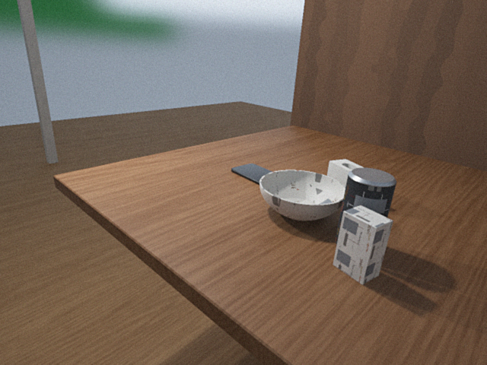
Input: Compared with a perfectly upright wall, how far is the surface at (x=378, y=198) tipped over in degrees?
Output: 0 deg
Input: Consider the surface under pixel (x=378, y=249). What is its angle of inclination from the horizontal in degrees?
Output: 90 deg
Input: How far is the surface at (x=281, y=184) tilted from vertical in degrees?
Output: 36 deg
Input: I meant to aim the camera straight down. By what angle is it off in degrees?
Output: 67 deg
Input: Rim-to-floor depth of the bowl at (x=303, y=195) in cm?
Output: 4.7 cm
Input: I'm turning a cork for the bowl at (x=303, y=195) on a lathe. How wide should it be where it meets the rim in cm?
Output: 15.3 cm
